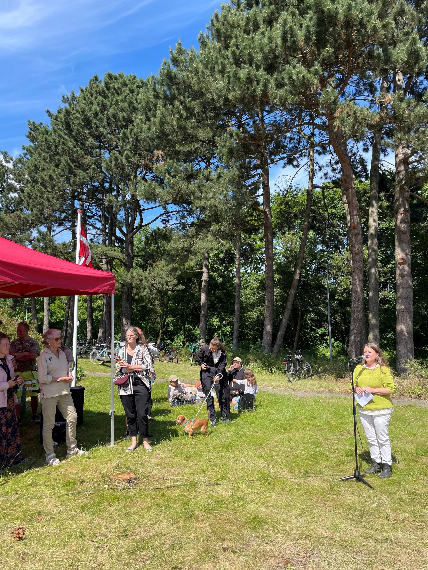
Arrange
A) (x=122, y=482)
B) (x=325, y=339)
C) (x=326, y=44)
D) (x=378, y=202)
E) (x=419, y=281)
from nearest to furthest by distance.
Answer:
(x=122, y=482) → (x=326, y=44) → (x=378, y=202) → (x=419, y=281) → (x=325, y=339)

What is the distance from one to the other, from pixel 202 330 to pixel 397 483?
1697 centimetres

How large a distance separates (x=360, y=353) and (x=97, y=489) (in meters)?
11.0

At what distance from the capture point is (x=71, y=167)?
21.2 m

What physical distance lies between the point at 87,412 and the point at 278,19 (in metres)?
10.3

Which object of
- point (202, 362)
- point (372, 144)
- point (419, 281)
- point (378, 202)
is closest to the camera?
point (202, 362)

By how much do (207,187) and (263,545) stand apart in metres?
11.3

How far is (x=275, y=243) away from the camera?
26891 mm

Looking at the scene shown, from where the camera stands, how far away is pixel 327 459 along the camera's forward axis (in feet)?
17.2

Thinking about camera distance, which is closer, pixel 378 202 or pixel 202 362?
pixel 202 362

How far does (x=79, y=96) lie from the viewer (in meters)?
22.3

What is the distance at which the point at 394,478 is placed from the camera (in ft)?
15.1

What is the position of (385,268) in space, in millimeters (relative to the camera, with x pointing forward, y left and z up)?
(24172, -10076, 961)

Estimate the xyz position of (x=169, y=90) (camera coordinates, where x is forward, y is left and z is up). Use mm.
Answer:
(16000, 1710, 7552)

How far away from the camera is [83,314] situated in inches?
1489

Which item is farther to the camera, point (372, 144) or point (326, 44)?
point (372, 144)

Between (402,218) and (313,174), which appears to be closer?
(402,218)

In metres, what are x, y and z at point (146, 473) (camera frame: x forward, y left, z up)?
(4.61, 0.76, -2.11)

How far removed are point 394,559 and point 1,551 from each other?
2.90 metres

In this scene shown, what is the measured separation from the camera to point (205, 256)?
21.8 metres

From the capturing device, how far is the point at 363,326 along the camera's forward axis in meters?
13.5

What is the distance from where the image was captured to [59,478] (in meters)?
4.44

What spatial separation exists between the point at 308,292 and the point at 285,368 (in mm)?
12775
